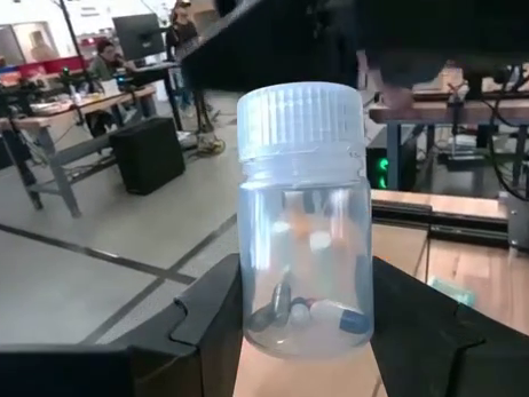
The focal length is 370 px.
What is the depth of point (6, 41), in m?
3.930
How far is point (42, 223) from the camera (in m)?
3.146
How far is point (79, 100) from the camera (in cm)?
334.8
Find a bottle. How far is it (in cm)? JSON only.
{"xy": [305, 188], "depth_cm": 8.6}
